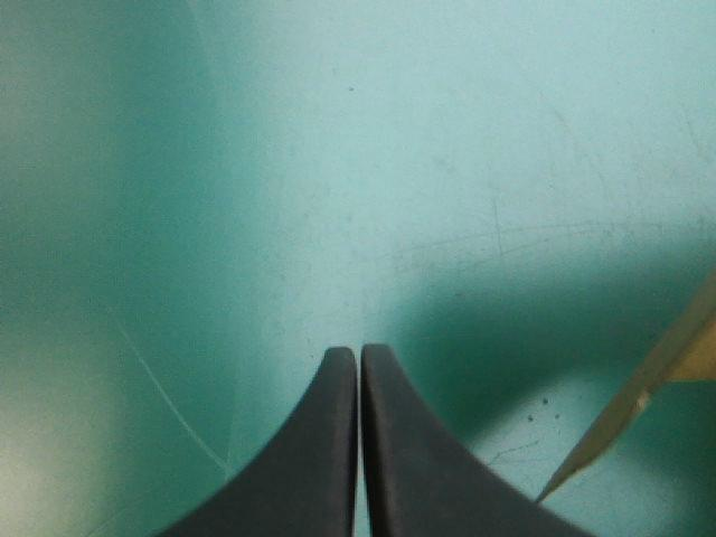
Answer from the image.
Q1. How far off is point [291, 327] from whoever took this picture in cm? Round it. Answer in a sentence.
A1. The estimated depth of point [291, 327] from the camera is 30cm.

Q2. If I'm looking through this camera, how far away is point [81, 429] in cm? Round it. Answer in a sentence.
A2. Point [81, 429] has a depth from the camera of 27cm.

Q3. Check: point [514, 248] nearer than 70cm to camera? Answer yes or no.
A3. Yes.

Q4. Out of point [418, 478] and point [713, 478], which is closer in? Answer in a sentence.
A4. Between point [418, 478] and point [713, 478], the one more in the foreground is point [418, 478].

